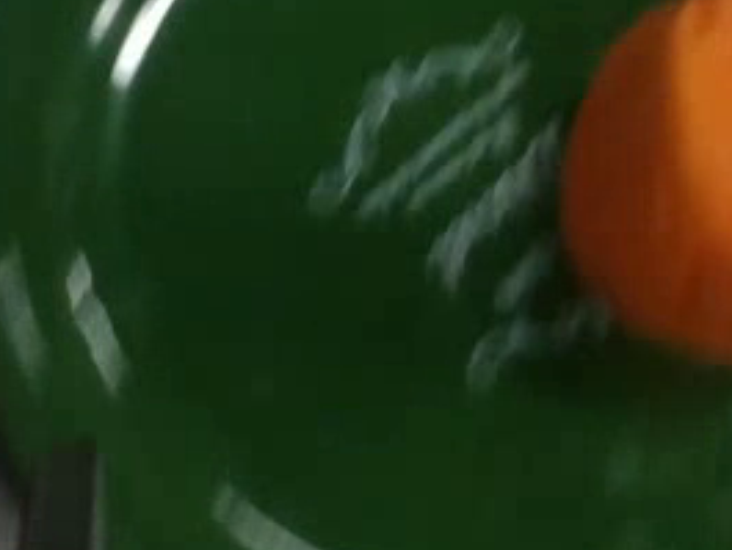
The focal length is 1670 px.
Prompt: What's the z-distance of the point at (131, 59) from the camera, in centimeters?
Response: 31.3 cm

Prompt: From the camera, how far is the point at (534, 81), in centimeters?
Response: 32.4 cm

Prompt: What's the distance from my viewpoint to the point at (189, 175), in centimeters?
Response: 31.1 cm

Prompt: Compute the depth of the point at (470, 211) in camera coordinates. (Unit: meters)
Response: 0.315 m

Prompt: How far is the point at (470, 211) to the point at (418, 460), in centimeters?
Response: 4.8 cm

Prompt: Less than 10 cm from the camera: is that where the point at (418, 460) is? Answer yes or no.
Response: No

